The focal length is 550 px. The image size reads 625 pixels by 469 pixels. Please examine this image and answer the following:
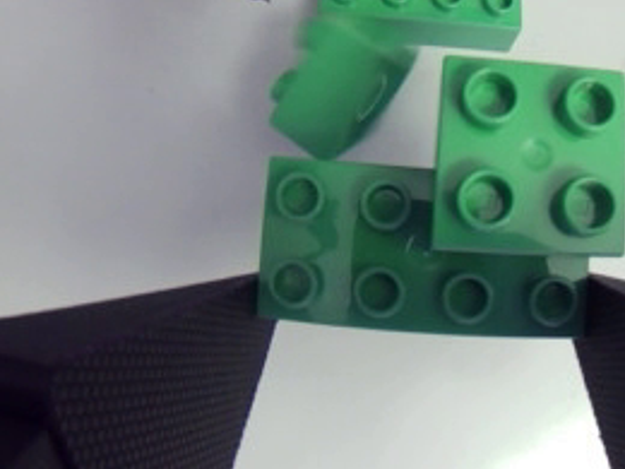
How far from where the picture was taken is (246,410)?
0.111 m

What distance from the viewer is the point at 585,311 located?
10.4 cm

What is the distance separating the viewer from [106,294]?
0.178m

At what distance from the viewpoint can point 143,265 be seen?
177 mm

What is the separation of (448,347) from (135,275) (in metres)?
0.103

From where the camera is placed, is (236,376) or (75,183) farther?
(75,183)

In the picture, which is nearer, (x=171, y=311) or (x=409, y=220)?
(x=171, y=311)

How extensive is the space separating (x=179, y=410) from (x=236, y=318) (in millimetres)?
28

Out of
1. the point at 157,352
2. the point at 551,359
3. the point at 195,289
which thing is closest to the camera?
the point at 157,352

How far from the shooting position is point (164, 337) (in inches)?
3.02

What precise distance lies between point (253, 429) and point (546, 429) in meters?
0.093

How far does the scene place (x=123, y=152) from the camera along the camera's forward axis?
7.10 inches

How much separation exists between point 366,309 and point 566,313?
4.1 centimetres

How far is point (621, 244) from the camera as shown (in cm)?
8.3

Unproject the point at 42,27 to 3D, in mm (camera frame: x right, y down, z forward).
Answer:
(-112, -75, 189)

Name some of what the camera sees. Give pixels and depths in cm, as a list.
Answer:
- brighter green square brick (530, 159): 8.8 cm
- small green brick (332, 87): 12.6 cm
- dark green flat brick (381, 268): 10.8 cm

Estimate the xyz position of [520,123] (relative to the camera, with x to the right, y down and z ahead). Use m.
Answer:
(0.035, -0.019, 0.088)

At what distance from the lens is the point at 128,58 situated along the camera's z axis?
183mm
